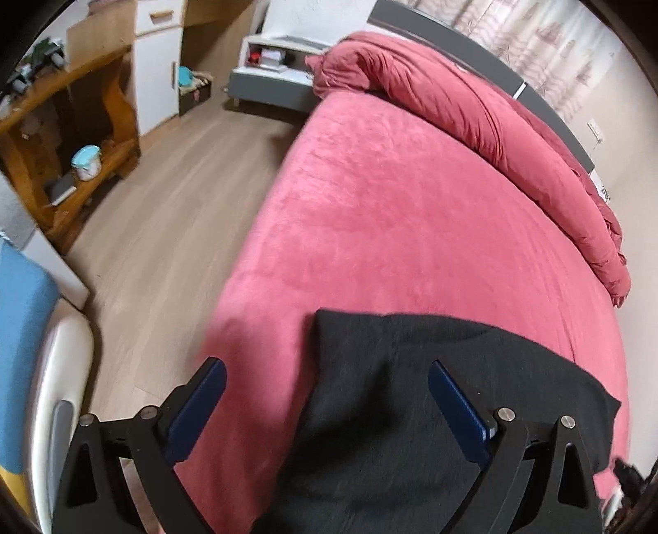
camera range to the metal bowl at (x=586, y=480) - no metal bowl visible
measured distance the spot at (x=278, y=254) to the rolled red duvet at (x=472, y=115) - 577 mm
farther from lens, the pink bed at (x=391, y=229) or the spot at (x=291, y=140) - the spot at (x=291, y=140)
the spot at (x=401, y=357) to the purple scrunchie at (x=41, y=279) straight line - can't see any purple scrunchie
